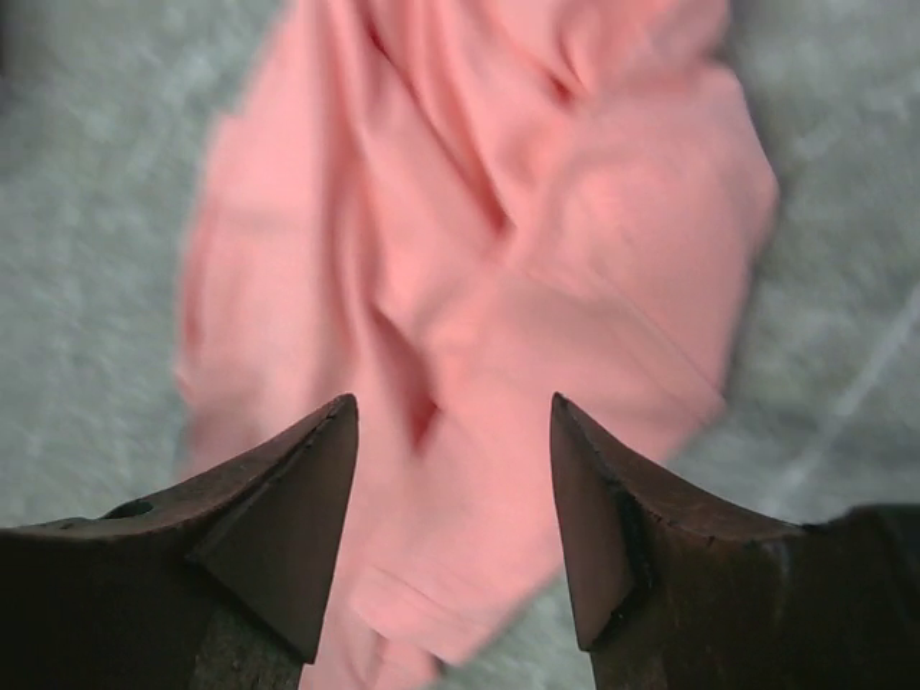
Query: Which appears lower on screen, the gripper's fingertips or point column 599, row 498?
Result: point column 599, row 498
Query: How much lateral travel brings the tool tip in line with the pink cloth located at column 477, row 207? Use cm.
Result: 0.7 to the right
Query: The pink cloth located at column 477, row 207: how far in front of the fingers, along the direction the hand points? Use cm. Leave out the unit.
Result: 8.3
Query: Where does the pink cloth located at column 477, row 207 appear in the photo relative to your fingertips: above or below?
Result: above
